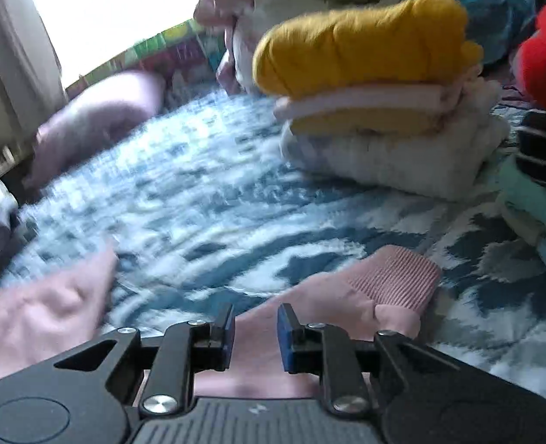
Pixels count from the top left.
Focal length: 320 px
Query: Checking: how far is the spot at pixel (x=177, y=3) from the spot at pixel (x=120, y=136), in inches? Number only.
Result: 33.8
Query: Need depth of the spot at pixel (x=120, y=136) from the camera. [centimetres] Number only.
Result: 116.9
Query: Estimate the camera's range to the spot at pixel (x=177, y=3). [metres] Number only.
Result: 1.392
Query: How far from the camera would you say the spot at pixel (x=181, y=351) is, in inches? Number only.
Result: 2.9
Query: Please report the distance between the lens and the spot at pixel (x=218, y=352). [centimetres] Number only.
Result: 8.6
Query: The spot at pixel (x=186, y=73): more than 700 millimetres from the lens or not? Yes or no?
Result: Yes.
